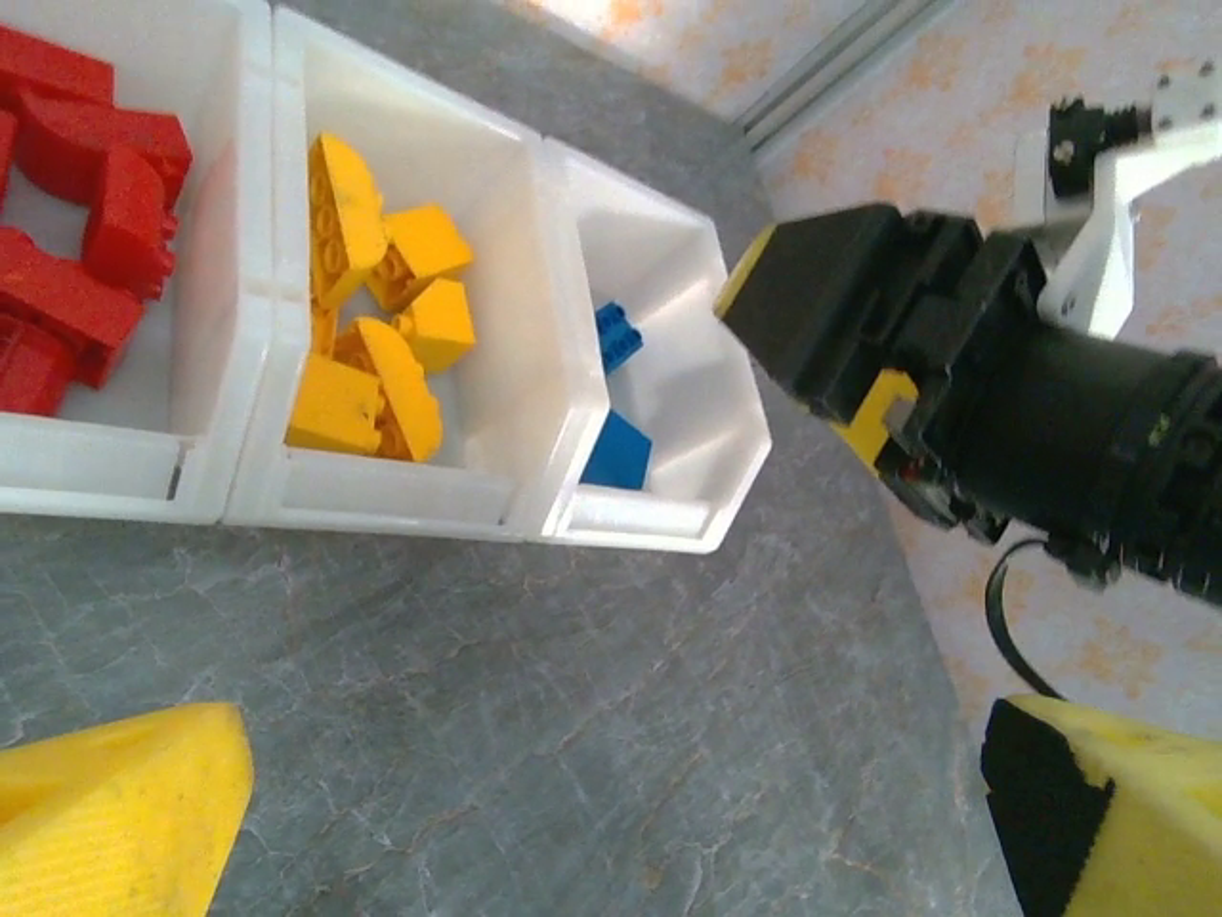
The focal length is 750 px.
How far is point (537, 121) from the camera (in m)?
0.492
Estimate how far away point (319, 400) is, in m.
0.270
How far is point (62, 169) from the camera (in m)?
0.256
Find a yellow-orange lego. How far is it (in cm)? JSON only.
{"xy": [426, 249], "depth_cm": 33.3}
